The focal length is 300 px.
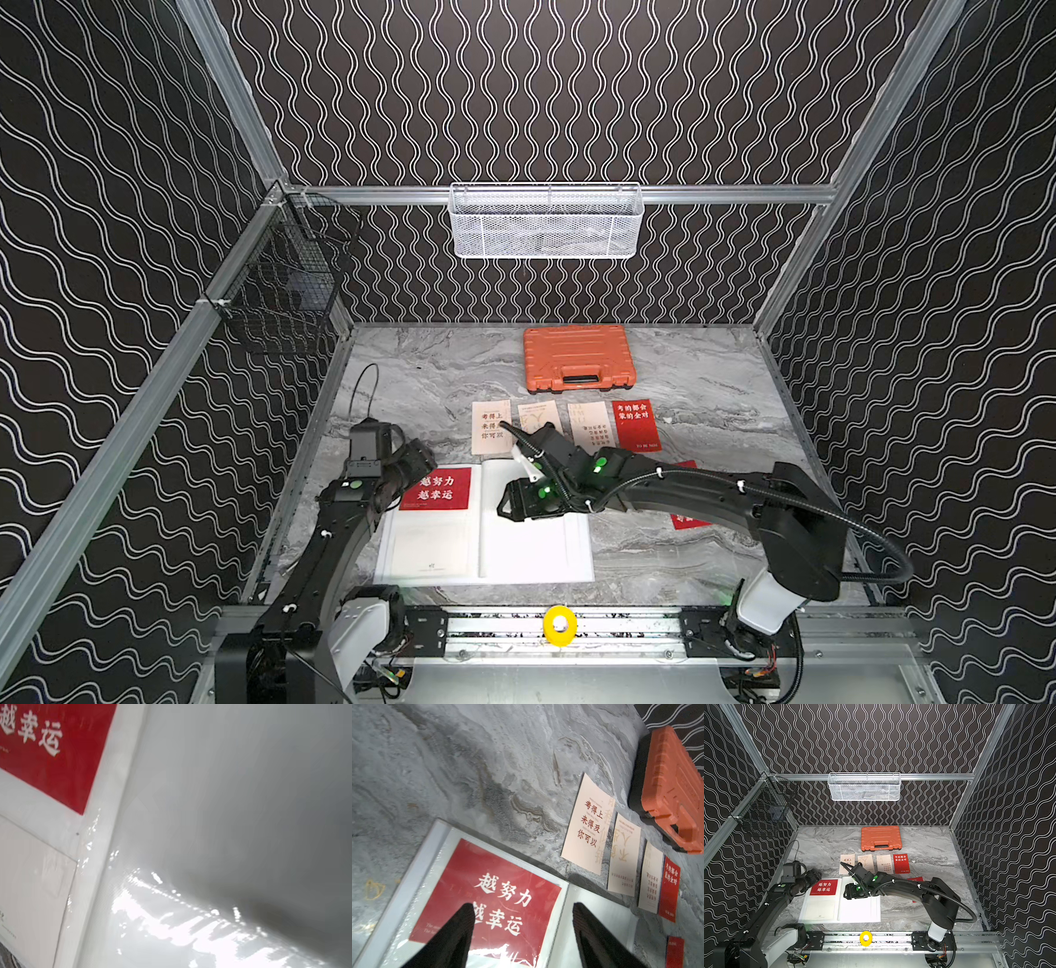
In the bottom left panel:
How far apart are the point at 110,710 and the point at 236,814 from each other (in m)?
0.089

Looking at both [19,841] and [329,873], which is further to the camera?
[19,841]

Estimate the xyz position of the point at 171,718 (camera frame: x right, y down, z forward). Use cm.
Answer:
(-0.4, -4.9, 14.7)

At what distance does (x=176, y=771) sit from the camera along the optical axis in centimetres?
14.8

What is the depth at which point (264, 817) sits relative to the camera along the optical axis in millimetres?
140

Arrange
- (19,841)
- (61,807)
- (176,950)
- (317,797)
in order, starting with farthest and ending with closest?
(19,841), (61,807), (176,950), (317,797)

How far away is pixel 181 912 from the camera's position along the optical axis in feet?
0.508

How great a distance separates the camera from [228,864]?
147 millimetres

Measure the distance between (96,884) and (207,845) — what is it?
7.2 centimetres

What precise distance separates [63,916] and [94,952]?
4.0 cm

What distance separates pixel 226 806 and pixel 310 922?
0.057m

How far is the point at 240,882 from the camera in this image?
0.479 ft

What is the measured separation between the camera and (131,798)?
158 mm

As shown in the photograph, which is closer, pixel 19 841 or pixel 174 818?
pixel 174 818

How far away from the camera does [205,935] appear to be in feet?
0.501

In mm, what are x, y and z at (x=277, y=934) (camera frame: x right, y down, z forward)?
(43, 41, 143)

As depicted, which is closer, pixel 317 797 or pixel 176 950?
pixel 317 797

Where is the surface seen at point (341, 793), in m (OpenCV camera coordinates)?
(0.059, -0.014, 0.132)

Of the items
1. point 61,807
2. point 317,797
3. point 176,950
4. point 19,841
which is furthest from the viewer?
point 19,841

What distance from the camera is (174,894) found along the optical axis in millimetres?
155

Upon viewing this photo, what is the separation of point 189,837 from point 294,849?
0.044m

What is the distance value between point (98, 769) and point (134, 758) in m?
0.031

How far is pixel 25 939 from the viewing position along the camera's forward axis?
21.7 centimetres
